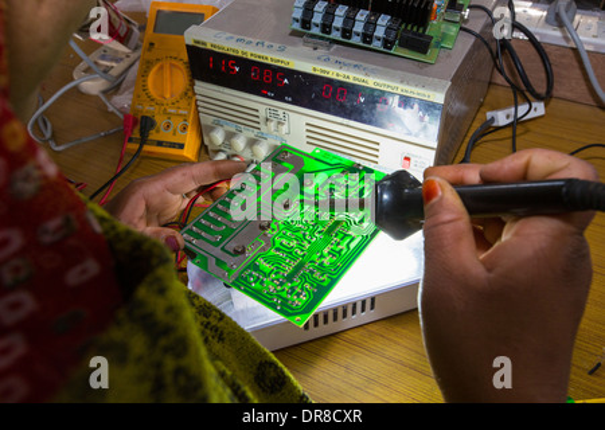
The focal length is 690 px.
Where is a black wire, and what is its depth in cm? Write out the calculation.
Position in the image: (144, 137)
Edge pixels: (93, 199), (153, 120)
Size in the image = √((153 - 93)² + (199 - 120)²) = 99 px
Actual size ≈ 11.3 cm
Distance from the camera = focal length × actual size / size in the image = 690 × 11.3 / 99 = 78.8 cm
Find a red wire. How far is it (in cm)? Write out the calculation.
Position in the image: (127, 137)
Edge pixels: (102, 204), (132, 116)
Size in the image = √((132 - 102)² + (204 - 116)²) = 93 px
Actual size ≈ 10.7 cm
Distance from the camera = focal length × actual size / size in the image = 690 × 10.7 / 93 = 79.4 cm
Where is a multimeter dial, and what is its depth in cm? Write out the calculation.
Position in the image: (167, 81)
Edge pixels: (144, 93), (187, 67)
Size in the image = √((187 - 144)² + (93 - 67)²) = 50 px
Actual size ≈ 5.7 cm
Distance from the camera = focal length × actual size / size in the image = 690 × 5.7 / 50 = 78.7 cm
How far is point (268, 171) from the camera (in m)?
0.680
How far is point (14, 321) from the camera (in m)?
0.355
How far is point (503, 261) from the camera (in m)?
0.478
